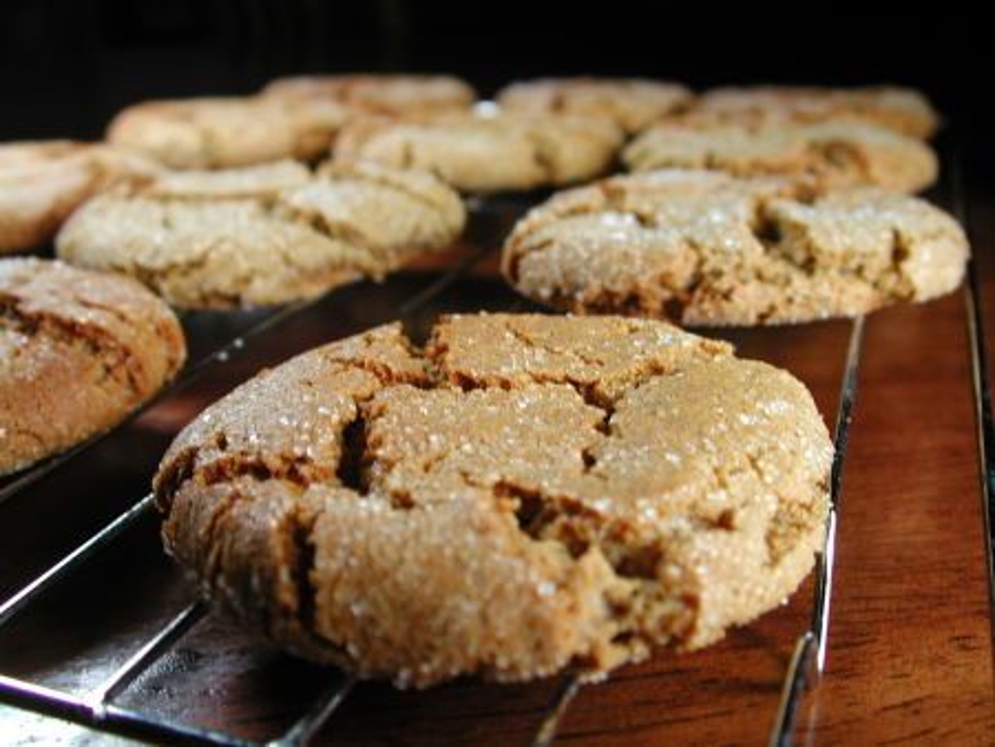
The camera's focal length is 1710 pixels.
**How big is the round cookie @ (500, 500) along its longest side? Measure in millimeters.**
73 mm

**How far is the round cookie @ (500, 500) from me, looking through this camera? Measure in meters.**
0.187 m

